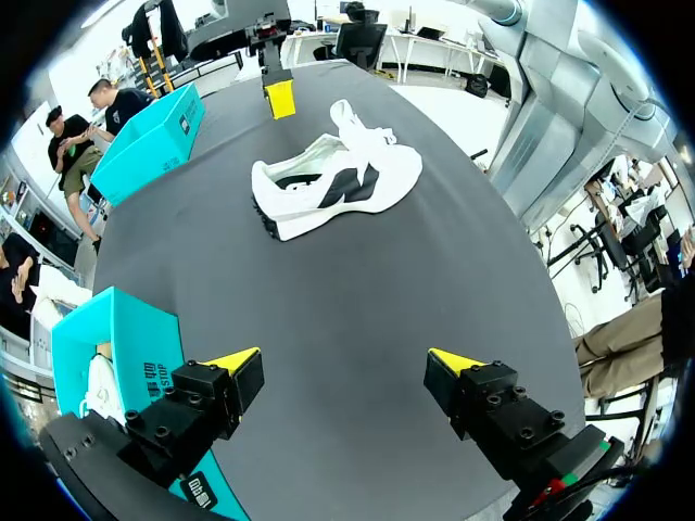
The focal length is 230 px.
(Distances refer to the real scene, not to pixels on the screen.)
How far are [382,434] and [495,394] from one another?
0.246m

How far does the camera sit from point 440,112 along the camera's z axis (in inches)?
73.88

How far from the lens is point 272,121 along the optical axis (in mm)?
497

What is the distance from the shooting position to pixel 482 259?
0.334m

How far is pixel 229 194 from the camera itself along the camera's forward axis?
1.265 ft

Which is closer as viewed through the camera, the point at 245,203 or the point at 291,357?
the point at 291,357

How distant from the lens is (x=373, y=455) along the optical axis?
0.718 ft

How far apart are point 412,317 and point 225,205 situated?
0.371 metres

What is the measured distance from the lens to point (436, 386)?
89 mm

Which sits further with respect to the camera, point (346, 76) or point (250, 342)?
point (346, 76)

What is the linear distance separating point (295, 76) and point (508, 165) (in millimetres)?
852

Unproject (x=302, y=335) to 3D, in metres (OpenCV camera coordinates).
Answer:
(-0.056, 0.091, 0.286)

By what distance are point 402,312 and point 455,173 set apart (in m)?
0.323

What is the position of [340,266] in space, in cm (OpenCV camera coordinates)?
(-0.7, 0.1, 32.6)

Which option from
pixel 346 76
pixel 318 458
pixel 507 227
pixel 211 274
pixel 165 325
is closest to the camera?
pixel 318 458

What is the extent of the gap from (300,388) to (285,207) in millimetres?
235

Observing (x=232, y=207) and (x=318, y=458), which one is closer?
(x=318, y=458)

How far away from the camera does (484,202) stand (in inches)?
15.21

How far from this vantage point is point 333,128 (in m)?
0.473

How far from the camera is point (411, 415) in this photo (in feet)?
0.795

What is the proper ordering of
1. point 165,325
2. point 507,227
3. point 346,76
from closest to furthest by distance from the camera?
1. point 165,325
2. point 507,227
3. point 346,76

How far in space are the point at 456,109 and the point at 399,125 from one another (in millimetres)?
2387

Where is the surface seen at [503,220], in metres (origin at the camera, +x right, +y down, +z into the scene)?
(0.311, -0.089, 0.369)
